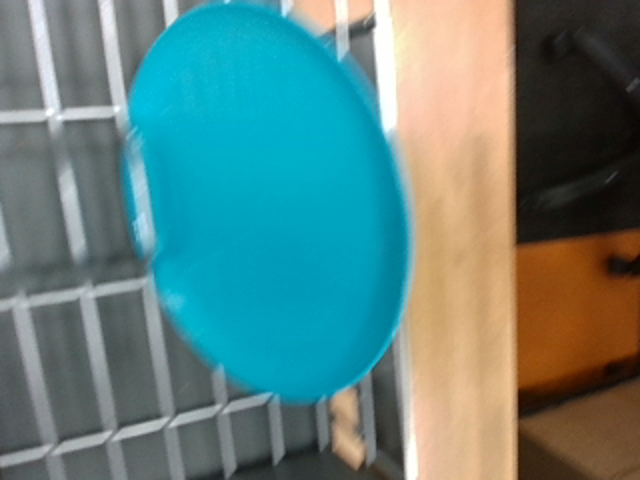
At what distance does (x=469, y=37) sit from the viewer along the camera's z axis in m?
0.44

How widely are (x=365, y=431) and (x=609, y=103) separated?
4.315 feet

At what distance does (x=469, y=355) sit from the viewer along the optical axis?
488 millimetres

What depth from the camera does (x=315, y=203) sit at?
10.19 inches

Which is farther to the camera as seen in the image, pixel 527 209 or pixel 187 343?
pixel 527 209

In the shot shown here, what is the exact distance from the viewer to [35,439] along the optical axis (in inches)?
12.89

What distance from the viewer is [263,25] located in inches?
9.58

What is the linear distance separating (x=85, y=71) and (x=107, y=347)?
0.479 feet

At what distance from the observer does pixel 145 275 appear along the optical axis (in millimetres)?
337

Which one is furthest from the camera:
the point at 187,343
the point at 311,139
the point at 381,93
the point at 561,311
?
the point at 561,311

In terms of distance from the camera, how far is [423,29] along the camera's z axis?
423 mm

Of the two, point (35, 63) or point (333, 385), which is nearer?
point (333, 385)

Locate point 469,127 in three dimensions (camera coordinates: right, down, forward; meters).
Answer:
(0.102, -0.083, 0.453)

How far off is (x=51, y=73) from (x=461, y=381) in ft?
1.19

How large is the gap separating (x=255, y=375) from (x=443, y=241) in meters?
0.21

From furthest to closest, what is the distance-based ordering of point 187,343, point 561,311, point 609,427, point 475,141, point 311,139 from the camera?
point 561,311 > point 609,427 > point 475,141 > point 187,343 > point 311,139

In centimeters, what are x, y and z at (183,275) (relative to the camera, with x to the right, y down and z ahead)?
(-7.7, 1.9, 31.8)

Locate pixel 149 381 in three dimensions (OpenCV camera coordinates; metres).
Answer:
(-0.102, 0.080, 0.347)

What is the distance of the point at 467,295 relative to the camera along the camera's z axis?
0.48 metres

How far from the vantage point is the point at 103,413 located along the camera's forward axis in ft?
1.11

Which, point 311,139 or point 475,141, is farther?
point 475,141

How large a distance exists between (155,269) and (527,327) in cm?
130.6

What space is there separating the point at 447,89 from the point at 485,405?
0.26 m
